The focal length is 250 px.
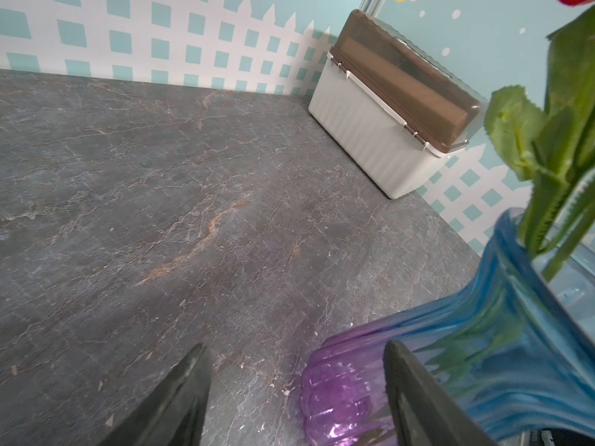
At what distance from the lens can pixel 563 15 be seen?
1.381 feet

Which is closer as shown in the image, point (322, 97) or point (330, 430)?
point (330, 430)

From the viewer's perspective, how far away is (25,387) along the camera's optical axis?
16.9 centimetres

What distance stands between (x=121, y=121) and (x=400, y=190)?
502mm

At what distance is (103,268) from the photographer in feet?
0.76

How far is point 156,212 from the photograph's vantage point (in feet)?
0.94

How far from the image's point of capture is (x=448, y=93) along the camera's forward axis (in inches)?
16.91

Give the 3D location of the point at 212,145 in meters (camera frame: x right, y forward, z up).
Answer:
(-0.138, 0.401, 0.118)

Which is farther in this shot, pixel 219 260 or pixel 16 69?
pixel 16 69

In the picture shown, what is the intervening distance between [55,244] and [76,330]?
8.2 centimetres

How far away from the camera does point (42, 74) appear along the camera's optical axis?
33.6 centimetres

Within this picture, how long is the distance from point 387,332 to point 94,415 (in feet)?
0.69

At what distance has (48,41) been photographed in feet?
1.14

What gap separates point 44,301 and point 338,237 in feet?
1.10

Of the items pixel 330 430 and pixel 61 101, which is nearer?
pixel 330 430

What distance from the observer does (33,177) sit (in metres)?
0.25

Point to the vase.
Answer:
[345,389]

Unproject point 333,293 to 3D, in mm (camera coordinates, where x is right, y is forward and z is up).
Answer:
(47, 328, -85)
